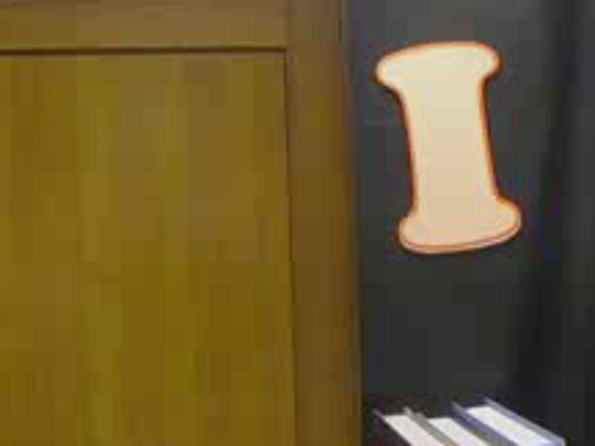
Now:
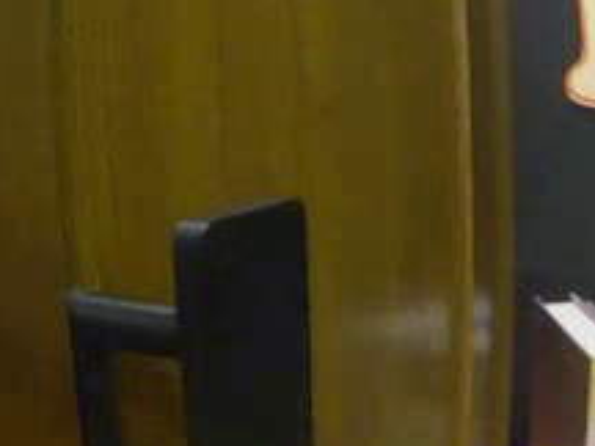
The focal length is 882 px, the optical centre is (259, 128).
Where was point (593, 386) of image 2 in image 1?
out of view
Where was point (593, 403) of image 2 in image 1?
out of view
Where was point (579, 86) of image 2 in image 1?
[410, 234]
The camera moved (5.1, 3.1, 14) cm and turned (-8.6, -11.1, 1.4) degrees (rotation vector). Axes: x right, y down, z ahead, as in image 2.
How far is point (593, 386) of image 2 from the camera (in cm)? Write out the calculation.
Same point in image 1: out of view, so can't triangulate
Depth by eye ≈ 50.8 cm
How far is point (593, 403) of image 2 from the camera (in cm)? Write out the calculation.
Same point in image 1: out of view, so can't triangulate
Depth by eye ≈ 50.8 cm
